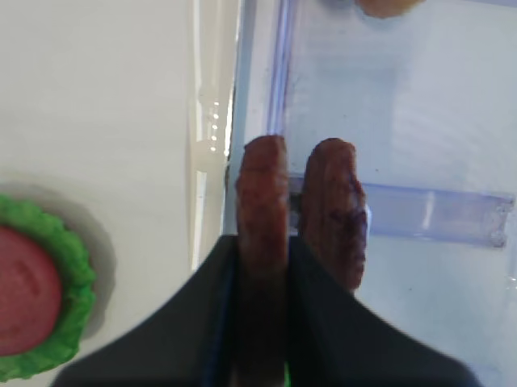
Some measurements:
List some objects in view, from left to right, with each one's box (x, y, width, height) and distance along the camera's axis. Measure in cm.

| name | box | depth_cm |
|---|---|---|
| orange-brown round object | [0, 227, 61, 129] | 22.2 |
| clear plastic container | [230, 0, 287, 387] | 24.1 |

